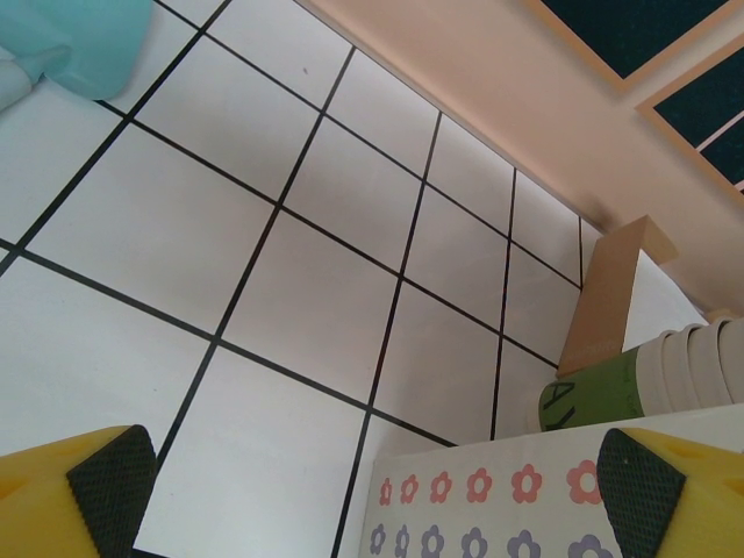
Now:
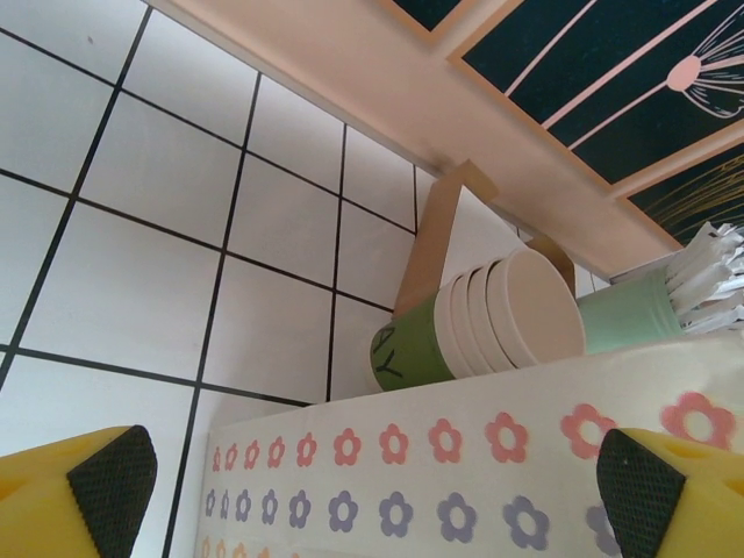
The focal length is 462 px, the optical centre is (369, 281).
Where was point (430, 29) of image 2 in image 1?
[624, 77]
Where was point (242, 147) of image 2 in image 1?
[422, 178]
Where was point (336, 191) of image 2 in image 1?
[505, 233]
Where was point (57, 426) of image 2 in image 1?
[243, 424]
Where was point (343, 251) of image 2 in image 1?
[510, 295]
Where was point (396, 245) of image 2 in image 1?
[562, 298]
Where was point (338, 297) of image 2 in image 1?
[505, 342]
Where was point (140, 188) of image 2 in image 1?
[333, 205]
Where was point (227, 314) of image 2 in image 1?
[400, 341]
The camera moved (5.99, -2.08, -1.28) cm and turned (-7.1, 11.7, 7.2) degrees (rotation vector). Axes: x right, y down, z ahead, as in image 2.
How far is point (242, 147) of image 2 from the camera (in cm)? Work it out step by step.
Match in image 1: (422, 178)
Lens distortion: small
Corrected for the turn = (422, 178) rotated by (7.1, -11.7, -7.2) degrees = (310, 116)
Parallax in x = 310 − 242 = 68 px
Pixels from centre = 310 − 369 = -59 px
Depth = (focal length × move right − pixels from centre × move ahead) / parallax = (462 × 5.99 − (-59) × (-1.28)) / 68 = (2767.38 − 75.52) / 68 = 2691.86 / 68 = 39.6 cm
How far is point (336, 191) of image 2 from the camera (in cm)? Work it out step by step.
Match in image 1: (505, 233)
Lens distortion: small
Corrected for the turn = (505, 233) rotated by (7.1, -11.7, -7.2) degrees = (399, 166)
Parallax in x = 399 − 336 = 63 px
Pixels from centre = 399 − 369 = 30 px
Depth = (focal length × move right − pixels from centre × move ahead) / parallax = (462 × 5.99 − 30 × (-1.28)) / 63 = (2767.38 − (-38.4)) / 63 = 2805.78 / 63 = 44.5 cm
